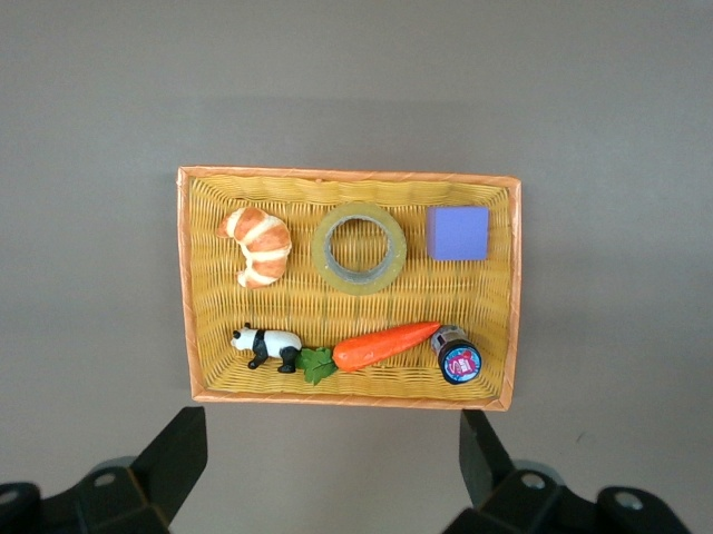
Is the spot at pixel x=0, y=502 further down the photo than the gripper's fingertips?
Yes
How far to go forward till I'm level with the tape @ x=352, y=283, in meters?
~0.361 m
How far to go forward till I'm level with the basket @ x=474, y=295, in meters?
~0.407 m
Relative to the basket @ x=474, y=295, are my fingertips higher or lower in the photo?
Lower
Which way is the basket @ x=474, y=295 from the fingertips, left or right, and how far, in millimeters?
Right by 160 mm
